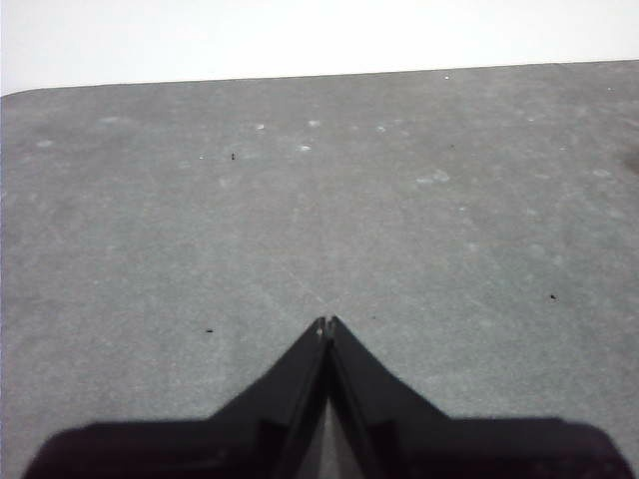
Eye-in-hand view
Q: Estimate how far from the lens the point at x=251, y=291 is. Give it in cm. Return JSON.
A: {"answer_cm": 30.1}
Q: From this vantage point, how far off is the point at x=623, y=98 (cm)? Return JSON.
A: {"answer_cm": 60.3}
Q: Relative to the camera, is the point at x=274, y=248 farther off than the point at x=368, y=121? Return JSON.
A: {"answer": false}
